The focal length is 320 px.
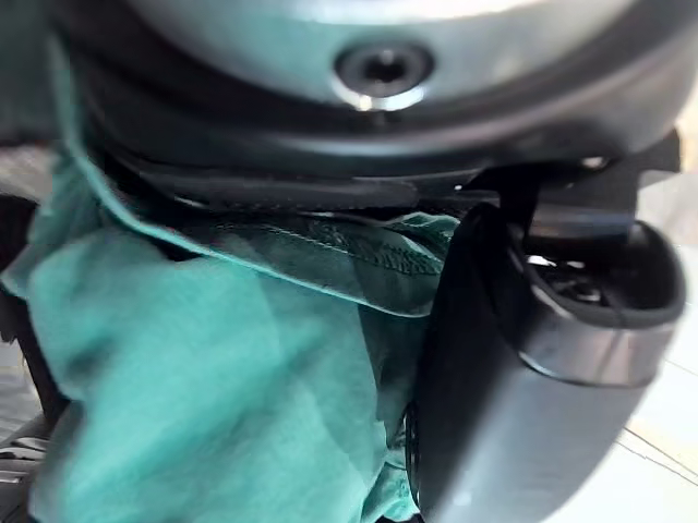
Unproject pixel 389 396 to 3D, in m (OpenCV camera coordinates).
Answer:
(0.007, 0.030, 0.084)

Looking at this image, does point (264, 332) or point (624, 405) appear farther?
point (264, 332)

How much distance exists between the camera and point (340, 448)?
7.6 centimetres

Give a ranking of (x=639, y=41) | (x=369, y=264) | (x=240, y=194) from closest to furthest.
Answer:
(x=639, y=41), (x=240, y=194), (x=369, y=264)

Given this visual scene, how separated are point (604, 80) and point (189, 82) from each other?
0.054 m

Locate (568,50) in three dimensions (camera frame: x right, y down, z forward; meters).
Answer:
(0.024, -0.027, 0.038)

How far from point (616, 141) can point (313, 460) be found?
8.3 cm

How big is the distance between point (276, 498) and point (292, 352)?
0.102 feet

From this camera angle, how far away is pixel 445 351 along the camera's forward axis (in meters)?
0.065

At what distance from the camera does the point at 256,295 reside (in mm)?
73

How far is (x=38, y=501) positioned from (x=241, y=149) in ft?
0.269

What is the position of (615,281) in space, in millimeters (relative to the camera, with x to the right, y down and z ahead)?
(39, 0, 50)

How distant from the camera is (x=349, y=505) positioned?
0.077 meters

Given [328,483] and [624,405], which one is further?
[328,483]

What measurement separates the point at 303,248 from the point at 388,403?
0.045 metres

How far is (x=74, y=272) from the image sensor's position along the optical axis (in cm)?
6.6

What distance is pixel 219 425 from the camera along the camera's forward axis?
0.071 meters

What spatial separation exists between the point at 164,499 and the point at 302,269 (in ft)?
0.186

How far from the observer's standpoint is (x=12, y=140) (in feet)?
0.234

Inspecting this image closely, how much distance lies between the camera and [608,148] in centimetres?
4.8

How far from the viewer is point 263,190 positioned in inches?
2.38

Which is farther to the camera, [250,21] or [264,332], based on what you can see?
[264,332]

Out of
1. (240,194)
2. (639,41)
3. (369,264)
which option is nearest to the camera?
(639,41)
